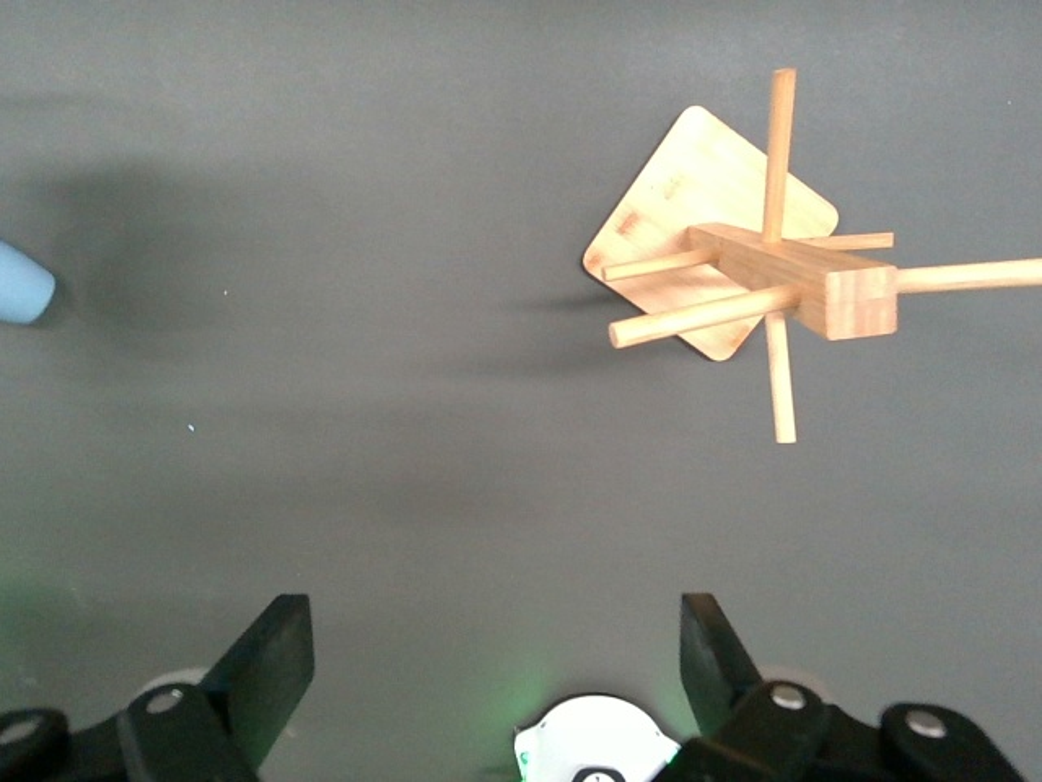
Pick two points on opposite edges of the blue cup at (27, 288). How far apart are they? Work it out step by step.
Actual size: about 6.3 cm
Edges: (27, 256), (27, 323)
Apparent size = 323 - 256 = 67 px
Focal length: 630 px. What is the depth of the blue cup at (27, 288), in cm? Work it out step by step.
Distance = focal length * actual size / apparent size = 630 * 6.3 / 67 = 59.2 cm
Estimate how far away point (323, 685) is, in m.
0.722
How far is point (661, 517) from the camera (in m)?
0.621
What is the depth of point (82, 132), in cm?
56.8
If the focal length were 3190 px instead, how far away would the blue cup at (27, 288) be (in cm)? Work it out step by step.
Distance = focal length * actual size / apparent size = 3190 * 6.3 / 67 = 300.0 cm
